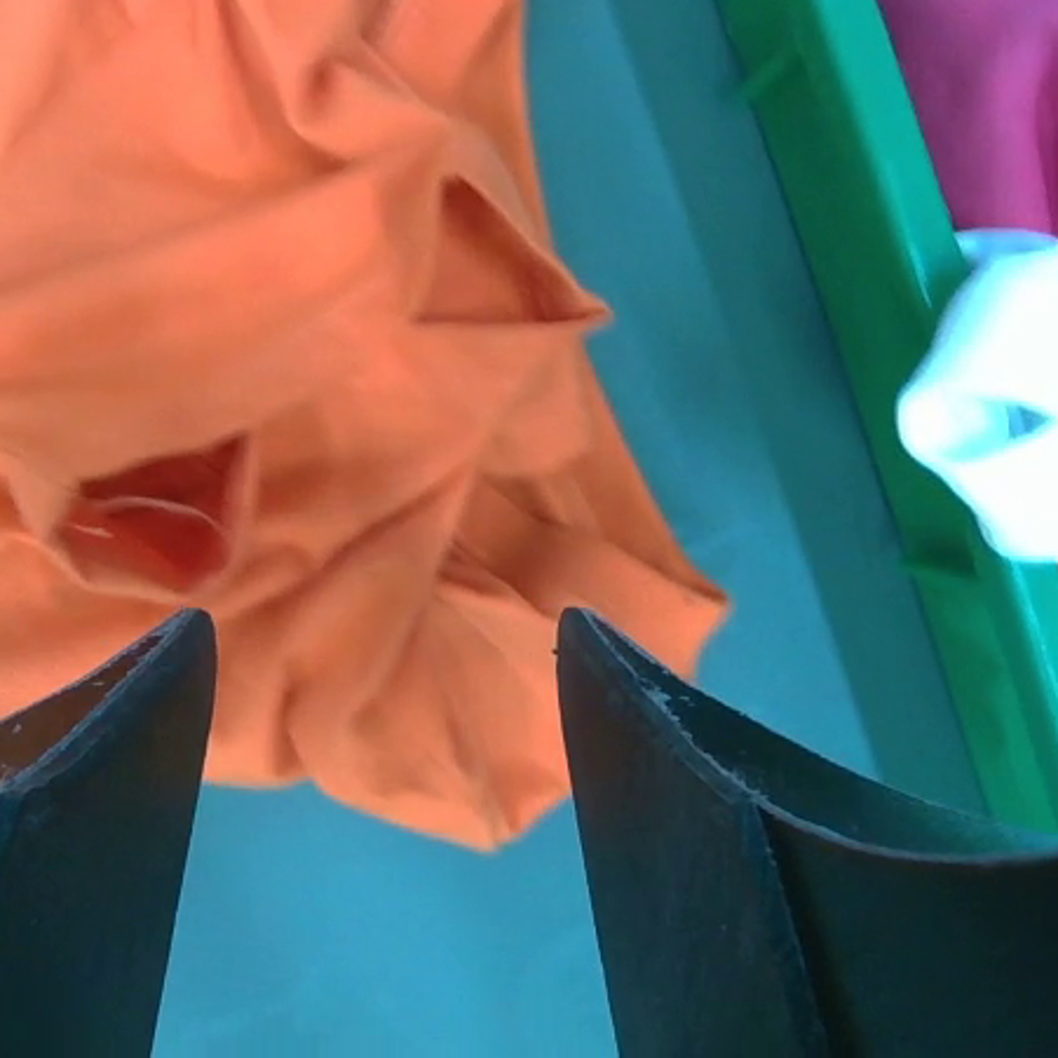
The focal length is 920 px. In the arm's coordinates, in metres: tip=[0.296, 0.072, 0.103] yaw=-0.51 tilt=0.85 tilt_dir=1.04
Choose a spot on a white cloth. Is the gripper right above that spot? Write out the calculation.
White cloth: at (1031, 414)
Where the gripper would land: (380, 591)
Offset right in the picture ≈ 0.118 m
Offset up in the picture ≈ 0.037 m
Picture right, in the arm's axes = (cos(yaw), sin(yaw)) = (cos(-0.51), sin(-0.51)) = (0.873, -0.488)
Picture up, in the arm's axes = (-sin(yaw), cos(yaw)) = (0.488, 0.873)
Move = offset right × picture right + offset up × picture up = 0.118 × (0.873, -0.488) + 0.037 × (0.488, 0.873) = (0.121, -0.025) m
Target = tip + move = (0.296, 0.072) + (0.121, -0.025) = (0.417, 0.047) m
Length of the move = √(0.121² + (-0.025)²) = 0.124 m
Lined up (within 0.02 m)? 0.124 ≥ 0.02, so no
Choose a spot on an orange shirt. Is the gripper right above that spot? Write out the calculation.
Orange shirt: at (245, 402)
Where the gripper would land: (380, 591)
Offset right in the picture ≈ -0.029 m
Offset up in the picture ≈ 0.040 m
Picture right, in the arm's axes = (cos(yaw), sin(yaw)) = (cos(-0.51), sin(-0.51)) = (0.873, -0.488)
Picture up, in the arm's axes = (-sin(yaw), cos(yaw)) = (0.488, 0.873)
Move = offset right × picture right + offset up × picture up = -0.029 × (0.873, -0.488) + 0.040 × (0.488, 0.873) = (-0.006, 0.049) m
Target = tip + move = (0.296, 0.072) + (-0.006, 0.049) = (0.290, 0.121) m
Length of the move = √((-0.006)² + 0.049²) = 0.049 m
Lined up (within 0.02 m)? 0.049 ≥ 0.02, so no
